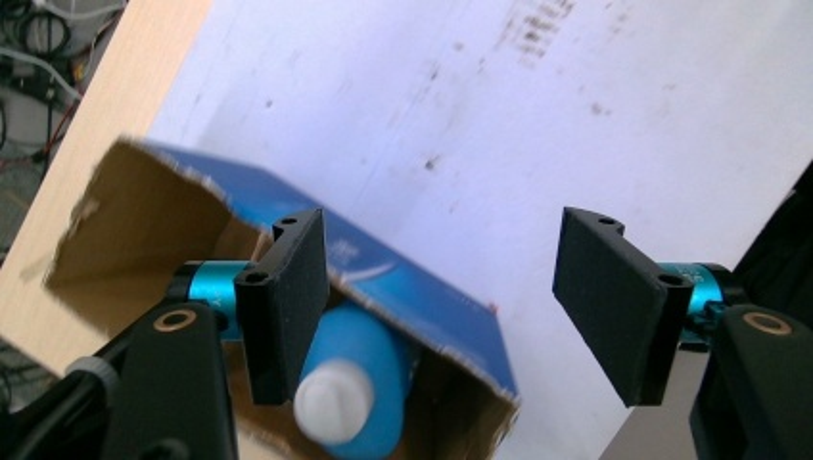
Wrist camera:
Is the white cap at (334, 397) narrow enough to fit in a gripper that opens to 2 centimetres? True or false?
False
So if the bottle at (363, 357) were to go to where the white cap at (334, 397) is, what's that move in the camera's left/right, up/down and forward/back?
1.1 centimetres to the left; 1.3 centimetres down; 1.6 centimetres back
